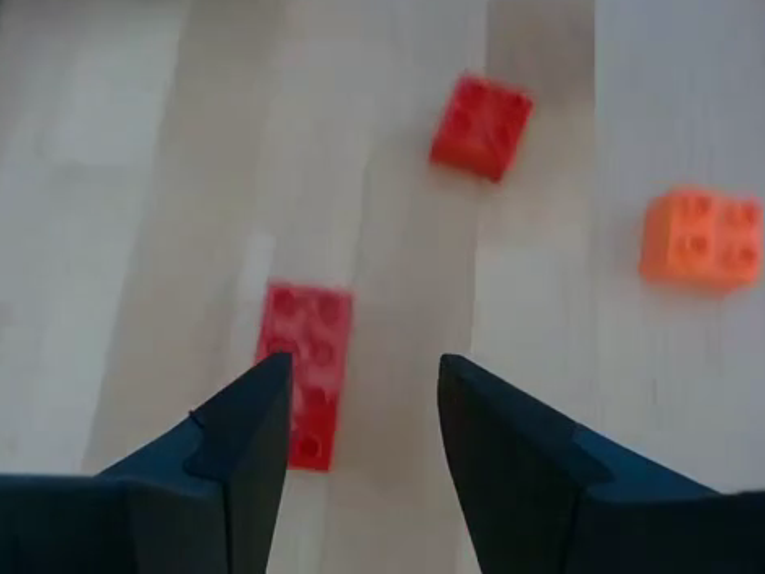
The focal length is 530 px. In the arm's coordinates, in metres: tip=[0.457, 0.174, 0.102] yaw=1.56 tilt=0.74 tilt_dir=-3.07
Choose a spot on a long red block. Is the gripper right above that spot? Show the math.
Long red block: at (307, 366)
Spot straight below the gripper: (362, 432)
Error right in the picture ≈ -0.017 m
Error up in the picture ≈ 0.021 m
Picture right, in the arm's axes = (cos(yaw), sin(yaw)) = (cos(1.56), sin(1.56)) = (0.011, 1.000)
Picture up, in the arm's axes = (-sin(yaw), cos(yaw)) = (-1.000, 0.011)
Move = error right × picture right + error up × picture up = -0.017 × (0.011, 1.000) + 0.021 × (-1.000, 0.011) = (-0.021, -0.017) m
Target = tip + move = (0.457, 0.174) + (-0.021, -0.017) = (0.436, 0.157) m
Length of the move = √((-0.021)² + (-0.017)²) = 0.027 m
Lined up (within 0.02 m)? 0.027 ≥ 0.02, so no
